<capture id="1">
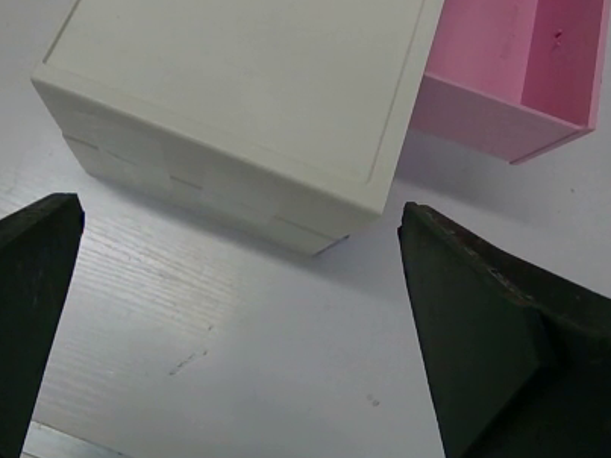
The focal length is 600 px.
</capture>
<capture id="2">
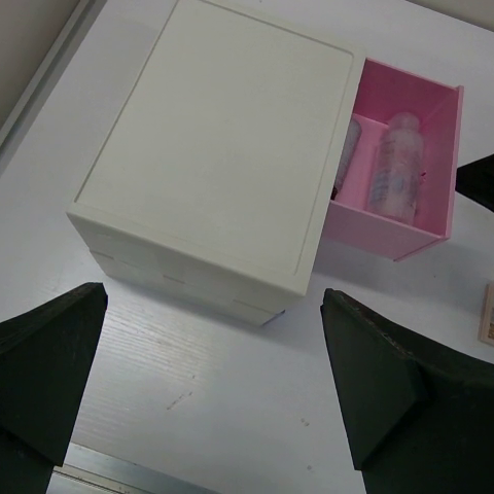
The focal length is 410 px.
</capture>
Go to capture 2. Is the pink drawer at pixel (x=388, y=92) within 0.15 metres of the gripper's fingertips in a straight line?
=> no
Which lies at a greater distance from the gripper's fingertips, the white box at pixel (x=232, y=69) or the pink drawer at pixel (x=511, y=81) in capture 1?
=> the pink drawer
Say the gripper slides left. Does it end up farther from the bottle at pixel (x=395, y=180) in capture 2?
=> yes
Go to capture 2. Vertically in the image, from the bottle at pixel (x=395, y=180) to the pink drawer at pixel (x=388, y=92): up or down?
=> up
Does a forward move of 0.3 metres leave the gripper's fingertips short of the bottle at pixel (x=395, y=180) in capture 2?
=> no
